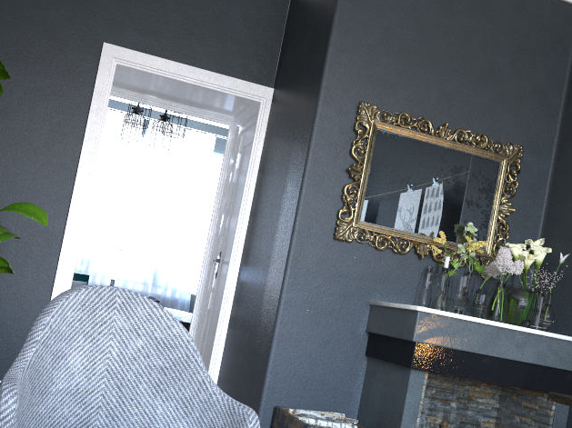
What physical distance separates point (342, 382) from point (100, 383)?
2455 millimetres

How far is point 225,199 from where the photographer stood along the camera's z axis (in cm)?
630

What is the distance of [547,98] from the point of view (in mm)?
4809

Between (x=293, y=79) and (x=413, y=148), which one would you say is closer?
(x=413, y=148)

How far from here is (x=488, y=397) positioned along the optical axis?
454 centimetres

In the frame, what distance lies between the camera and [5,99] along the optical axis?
504 centimetres

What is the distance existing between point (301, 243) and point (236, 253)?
3.63 ft

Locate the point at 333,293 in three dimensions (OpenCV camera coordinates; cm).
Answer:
(26, 44, 436)

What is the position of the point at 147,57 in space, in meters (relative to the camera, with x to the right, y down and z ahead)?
(-0.89, -1.00, 5.26)

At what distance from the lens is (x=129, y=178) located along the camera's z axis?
9.74 metres

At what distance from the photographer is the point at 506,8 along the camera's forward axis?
187 inches

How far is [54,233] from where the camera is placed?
16.6ft

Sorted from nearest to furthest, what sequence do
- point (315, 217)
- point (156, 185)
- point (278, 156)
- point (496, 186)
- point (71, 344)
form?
1. point (71, 344)
2. point (315, 217)
3. point (496, 186)
4. point (278, 156)
5. point (156, 185)

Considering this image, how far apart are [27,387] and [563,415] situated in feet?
10.1

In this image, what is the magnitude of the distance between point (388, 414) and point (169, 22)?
2.93 m

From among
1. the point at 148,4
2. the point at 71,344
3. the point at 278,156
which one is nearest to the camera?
the point at 71,344

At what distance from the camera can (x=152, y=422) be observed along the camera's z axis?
2102mm

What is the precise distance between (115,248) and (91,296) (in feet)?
25.3

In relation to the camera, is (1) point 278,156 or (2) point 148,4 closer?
(1) point 278,156

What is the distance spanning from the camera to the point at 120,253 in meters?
9.66

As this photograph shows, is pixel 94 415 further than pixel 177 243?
No

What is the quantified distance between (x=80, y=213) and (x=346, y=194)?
176cm

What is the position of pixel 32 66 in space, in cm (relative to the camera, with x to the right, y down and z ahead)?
(-157, -91, 510)
